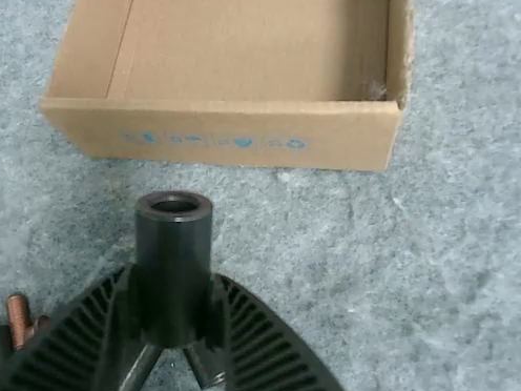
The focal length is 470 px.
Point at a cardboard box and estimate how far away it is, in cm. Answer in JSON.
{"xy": [213, 52], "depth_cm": 26.1}
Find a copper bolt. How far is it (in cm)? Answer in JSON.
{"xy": [18, 304], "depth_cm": 23.0}
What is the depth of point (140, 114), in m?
0.199
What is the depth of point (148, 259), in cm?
12.1
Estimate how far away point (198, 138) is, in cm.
20.9
